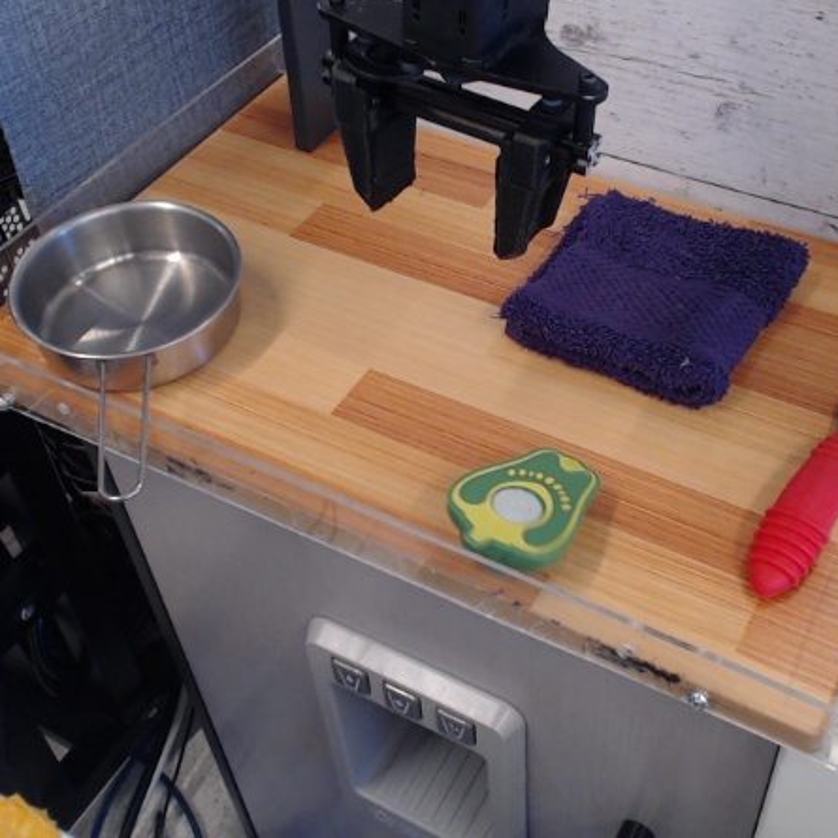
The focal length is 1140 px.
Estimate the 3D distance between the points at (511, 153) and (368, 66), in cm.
6.0
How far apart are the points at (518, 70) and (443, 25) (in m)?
0.026
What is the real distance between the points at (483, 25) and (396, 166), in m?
0.080
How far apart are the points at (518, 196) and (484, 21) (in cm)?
5.4
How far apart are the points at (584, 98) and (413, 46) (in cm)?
5.7
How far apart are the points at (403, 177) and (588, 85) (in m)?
0.096
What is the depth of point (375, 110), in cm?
37.9
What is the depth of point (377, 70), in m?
0.379
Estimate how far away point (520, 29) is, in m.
0.359
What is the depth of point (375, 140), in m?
0.387
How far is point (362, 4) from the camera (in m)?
0.374
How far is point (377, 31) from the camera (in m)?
0.361
